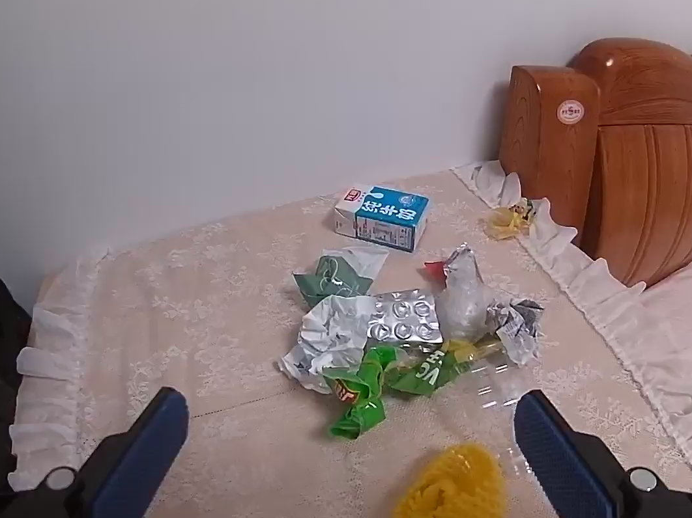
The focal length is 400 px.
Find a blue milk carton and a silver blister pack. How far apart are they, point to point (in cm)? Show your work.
Blue milk carton: pixel (376, 214), depth: about 47.4 cm
Silver blister pack: pixel (402, 317), depth: about 37.6 cm
Offset across the image: about 11.7 cm
Depth offset = 47.4 - 37.6 = 9.8 cm
Total distance = sqrt(offset across the image^2 + depth offset^2) = sqrt(11.7^2 + 9.8^2) = 15.3 cm
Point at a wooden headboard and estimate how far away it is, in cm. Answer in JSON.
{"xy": [648, 144], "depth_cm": 55.2}
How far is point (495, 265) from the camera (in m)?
0.466
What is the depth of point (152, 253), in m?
0.504
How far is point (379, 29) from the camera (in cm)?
43.7
